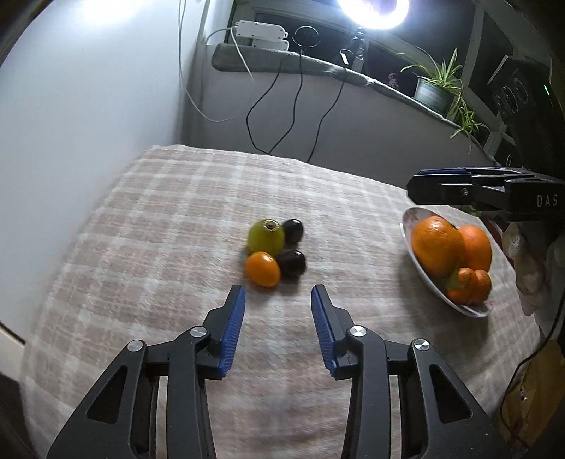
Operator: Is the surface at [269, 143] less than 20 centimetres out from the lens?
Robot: no
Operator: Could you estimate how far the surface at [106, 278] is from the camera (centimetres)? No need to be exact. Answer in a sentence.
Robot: The z-distance from the camera to the surface at [106, 278] is 13 centimetres.
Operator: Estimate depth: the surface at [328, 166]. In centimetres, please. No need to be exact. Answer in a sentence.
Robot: The camera sees the surface at [328, 166] at a depth of 64 centimetres.
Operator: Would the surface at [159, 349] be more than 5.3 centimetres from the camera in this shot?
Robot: yes
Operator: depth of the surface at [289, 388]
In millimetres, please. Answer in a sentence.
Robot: The surface at [289, 388] lies at roughly 111 millimetres from the camera.
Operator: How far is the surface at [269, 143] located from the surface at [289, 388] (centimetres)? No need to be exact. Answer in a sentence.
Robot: The distance separating the surface at [269, 143] and the surface at [289, 388] is roughly 57 centimetres.
